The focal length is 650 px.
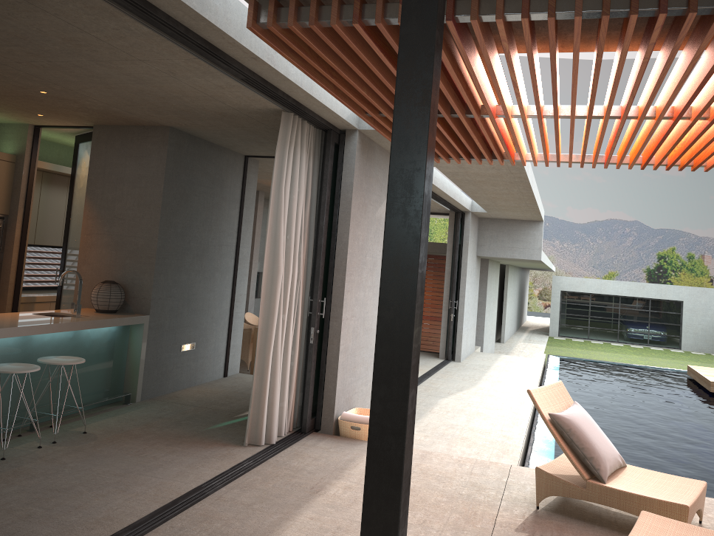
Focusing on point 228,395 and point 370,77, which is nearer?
point 370,77

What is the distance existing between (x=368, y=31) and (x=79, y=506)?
3.35 m

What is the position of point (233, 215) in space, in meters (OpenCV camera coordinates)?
(-1.62, -0.69, 8.57)

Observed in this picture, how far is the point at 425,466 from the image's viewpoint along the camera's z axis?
564cm

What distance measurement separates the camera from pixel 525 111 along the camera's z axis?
448 cm

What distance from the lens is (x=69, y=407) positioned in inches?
247

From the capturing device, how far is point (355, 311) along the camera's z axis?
6.78 meters

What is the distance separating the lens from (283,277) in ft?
19.7

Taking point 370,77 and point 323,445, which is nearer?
point 370,77

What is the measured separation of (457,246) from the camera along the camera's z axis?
14.2 metres

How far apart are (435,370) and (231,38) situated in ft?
31.6

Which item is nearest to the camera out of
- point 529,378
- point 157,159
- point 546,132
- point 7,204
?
point 546,132

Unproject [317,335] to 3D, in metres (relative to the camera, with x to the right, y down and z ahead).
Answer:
(-0.38, 0.64, 6.37)

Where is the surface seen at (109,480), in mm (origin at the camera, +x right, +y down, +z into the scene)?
(-1713, 1462, 4690)

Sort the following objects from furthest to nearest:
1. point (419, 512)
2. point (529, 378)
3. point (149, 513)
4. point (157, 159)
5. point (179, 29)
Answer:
1. point (529, 378)
2. point (157, 159)
3. point (419, 512)
4. point (149, 513)
5. point (179, 29)

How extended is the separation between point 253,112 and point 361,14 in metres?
3.14

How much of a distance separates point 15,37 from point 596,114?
4000mm

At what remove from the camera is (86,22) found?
3.86 metres

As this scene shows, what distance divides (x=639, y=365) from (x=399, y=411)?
15.9m

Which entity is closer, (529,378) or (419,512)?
(419,512)

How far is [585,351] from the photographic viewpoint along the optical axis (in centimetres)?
2455

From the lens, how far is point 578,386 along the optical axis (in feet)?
40.6

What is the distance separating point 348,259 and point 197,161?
96.3 inches
